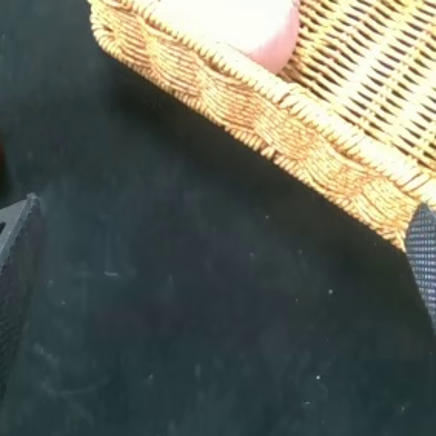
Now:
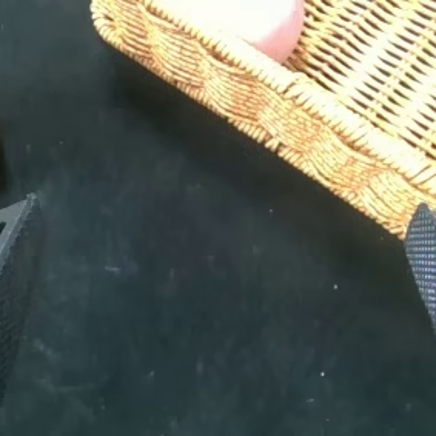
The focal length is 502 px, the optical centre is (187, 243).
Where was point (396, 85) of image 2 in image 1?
[389, 94]
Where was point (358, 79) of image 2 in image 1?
[351, 88]
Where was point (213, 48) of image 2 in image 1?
[210, 59]
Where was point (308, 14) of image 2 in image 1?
[303, 25]
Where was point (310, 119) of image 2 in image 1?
[304, 128]
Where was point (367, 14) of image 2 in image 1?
[360, 25]
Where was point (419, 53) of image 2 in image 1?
[411, 63]
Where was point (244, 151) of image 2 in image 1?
[240, 159]
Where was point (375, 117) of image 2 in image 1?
[368, 126]
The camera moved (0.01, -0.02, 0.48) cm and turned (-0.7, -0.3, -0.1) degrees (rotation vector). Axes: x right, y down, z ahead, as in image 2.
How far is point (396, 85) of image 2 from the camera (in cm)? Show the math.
Match in image 1: (389, 94)
Lens distortion: small
With the camera's turn undone = (389, 94) rotated by (0.7, 0.3, 0.1) degrees = (393, 87)
Disparity in x = 393 - 396 = -3 px, too small to triangulate
Estimated depth: about 24.4 cm
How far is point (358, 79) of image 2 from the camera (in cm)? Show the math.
Match in image 1: (351, 88)
Lens distortion: small
With the camera's turn undone = (351, 88) rotated by (0.7, 0.3, 0.1) degrees = (355, 81)
Disparity in x = 355 - 358 = -3 px, too small to triangulate
Estimated depth: about 24.6 cm
